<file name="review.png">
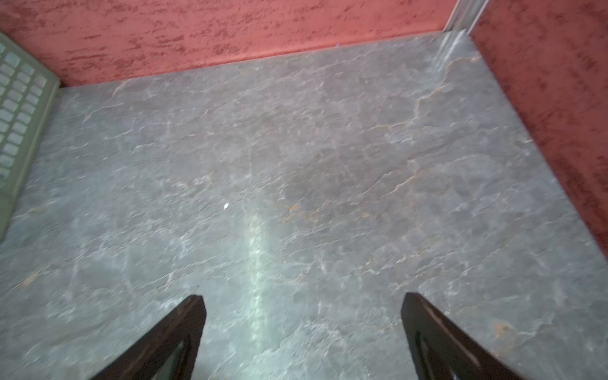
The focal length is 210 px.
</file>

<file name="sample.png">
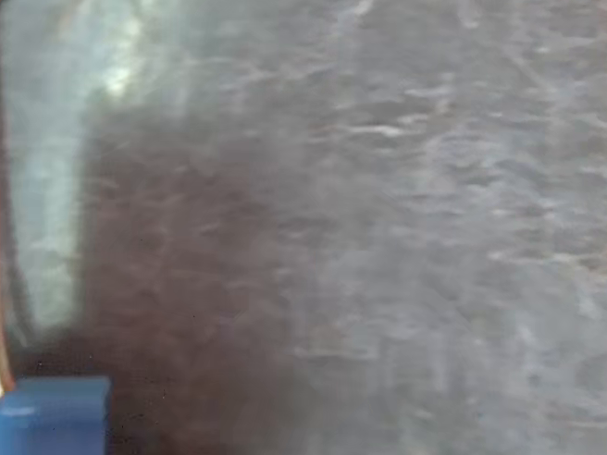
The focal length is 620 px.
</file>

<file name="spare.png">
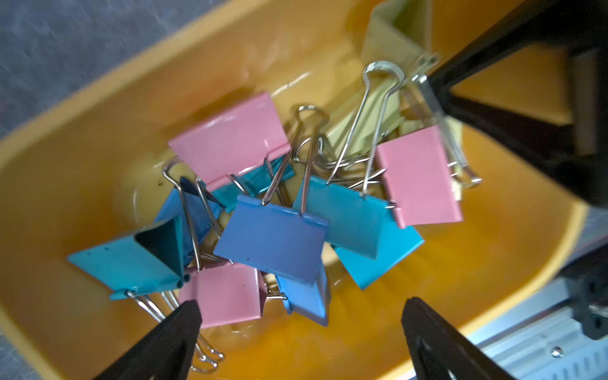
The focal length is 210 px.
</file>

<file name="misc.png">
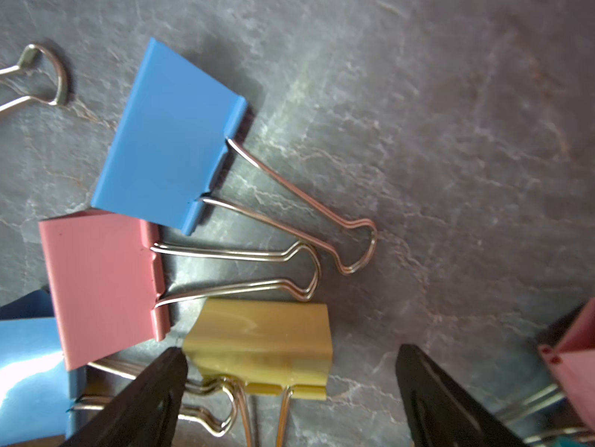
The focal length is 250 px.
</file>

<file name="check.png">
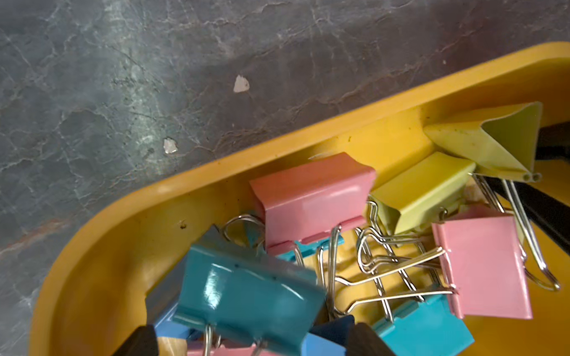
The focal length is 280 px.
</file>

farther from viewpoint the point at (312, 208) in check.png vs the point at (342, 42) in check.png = the point at (342, 42) in check.png
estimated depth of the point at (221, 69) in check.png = 15 cm
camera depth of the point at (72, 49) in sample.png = 9 cm
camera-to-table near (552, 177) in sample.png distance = 11 cm
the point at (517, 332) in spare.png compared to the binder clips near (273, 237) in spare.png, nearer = the binder clips near (273, 237) in spare.png
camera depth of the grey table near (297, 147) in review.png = 34 cm
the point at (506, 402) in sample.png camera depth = 11 cm
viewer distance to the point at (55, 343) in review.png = 25 cm
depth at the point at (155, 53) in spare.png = 7 cm
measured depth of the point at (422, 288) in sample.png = 11 cm
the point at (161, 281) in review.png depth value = 27 cm
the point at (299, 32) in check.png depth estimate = 16 cm
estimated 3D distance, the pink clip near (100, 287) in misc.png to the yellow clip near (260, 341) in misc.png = 6 cm
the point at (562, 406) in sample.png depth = 12 cm
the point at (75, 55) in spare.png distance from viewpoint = 13 cm
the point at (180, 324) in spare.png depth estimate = 8 cm
